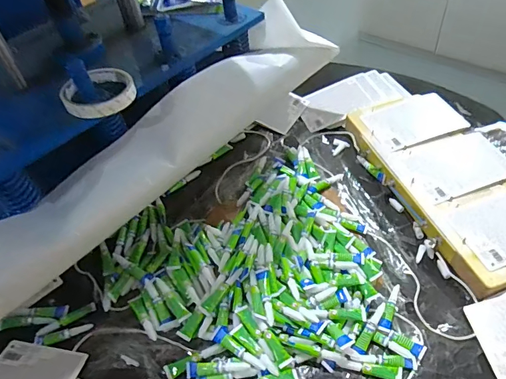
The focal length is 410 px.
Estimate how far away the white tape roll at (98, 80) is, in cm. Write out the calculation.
Opposite edges: (62, 104), (133, 81)
True size ~ 9.5 cm
Size in pixels = sqrt((133 - 62)**2 + (104 - 81)**2) = 75 px
Distance from the camera = focal length * true size / size in pixels = 410 * 9.5 / 75 = 51.9 cm
